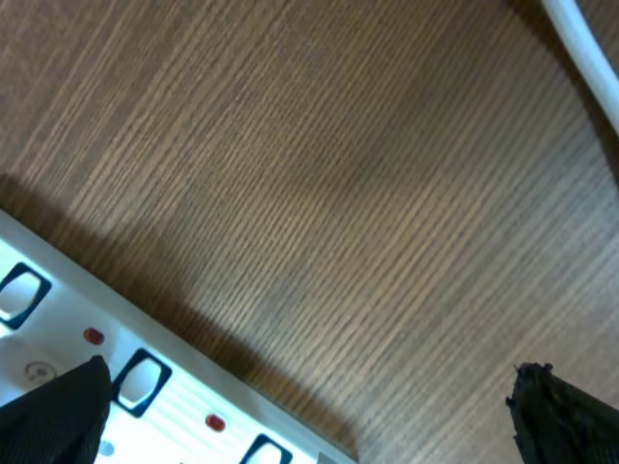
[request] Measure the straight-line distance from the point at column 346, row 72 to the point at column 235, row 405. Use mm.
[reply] Somewhere around 130 millimeters.
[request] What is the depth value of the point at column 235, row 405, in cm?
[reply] 15.4 centimeters or so.
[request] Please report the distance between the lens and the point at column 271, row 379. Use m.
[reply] 0.169 meters or so.
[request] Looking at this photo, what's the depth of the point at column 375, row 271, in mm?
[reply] Close to 162 millimeters.
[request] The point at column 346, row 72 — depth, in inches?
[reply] 6.1 inches from the camera.
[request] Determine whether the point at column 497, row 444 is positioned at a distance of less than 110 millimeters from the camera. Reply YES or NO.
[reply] NO
